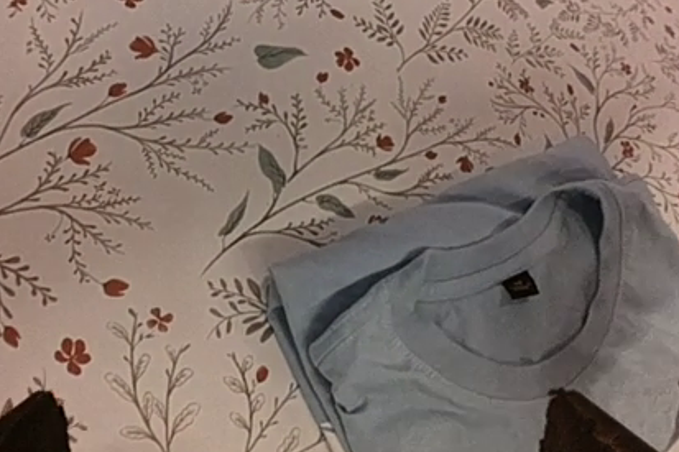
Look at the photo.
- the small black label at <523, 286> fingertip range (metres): 0.226
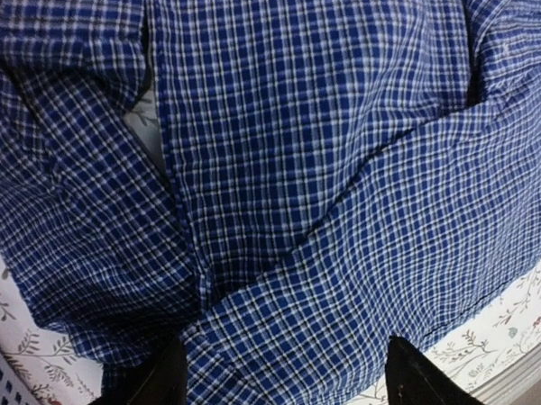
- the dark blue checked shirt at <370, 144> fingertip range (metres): 0.093
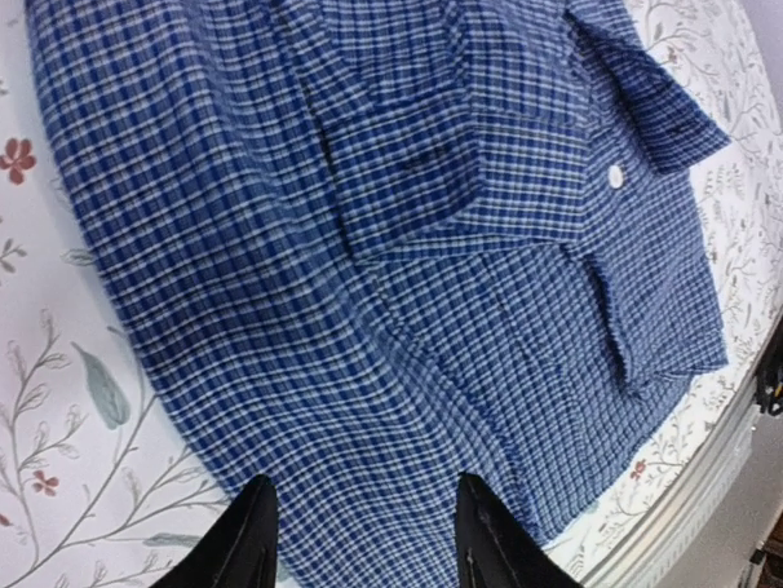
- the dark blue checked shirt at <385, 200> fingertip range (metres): 0.104
